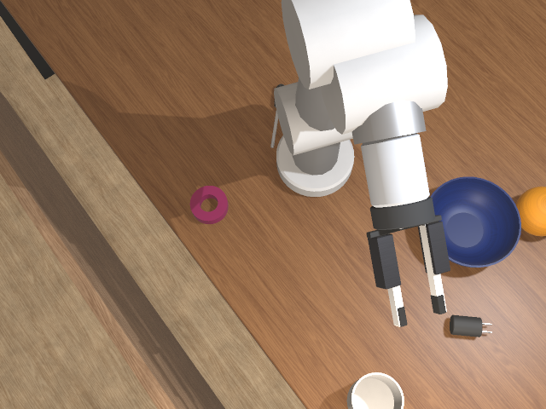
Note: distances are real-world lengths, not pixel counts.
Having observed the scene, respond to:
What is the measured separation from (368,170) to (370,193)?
1.02 inches

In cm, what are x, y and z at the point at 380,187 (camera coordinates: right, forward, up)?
(11.5, 67.4, 1.9)

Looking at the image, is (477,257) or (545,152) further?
(545,152)

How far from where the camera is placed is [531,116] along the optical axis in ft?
3.769

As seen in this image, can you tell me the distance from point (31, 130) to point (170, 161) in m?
1.079

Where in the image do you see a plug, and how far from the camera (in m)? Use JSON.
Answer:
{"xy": [467, 325], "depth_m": 0.997}

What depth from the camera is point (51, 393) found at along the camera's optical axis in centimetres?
175.1

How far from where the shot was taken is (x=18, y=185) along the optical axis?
97.9 cm

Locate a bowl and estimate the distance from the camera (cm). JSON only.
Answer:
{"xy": [477, 221], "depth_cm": 108.0}

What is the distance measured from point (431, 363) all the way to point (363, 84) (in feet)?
1.807

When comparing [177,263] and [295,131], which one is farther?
[177,263]

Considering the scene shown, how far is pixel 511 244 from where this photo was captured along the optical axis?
102.6 centimetres

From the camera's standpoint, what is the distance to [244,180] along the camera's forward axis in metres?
1.120

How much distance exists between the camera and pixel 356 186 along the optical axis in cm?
111.1

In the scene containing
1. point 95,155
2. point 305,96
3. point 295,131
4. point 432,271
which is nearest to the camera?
point 432,271

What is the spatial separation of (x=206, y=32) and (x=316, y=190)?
40.1 centimetres

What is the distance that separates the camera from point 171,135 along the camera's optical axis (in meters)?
1.153

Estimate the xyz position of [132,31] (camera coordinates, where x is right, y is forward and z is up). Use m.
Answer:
(-0.274, 1.231, 0.339)

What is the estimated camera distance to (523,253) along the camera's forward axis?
1.063 m
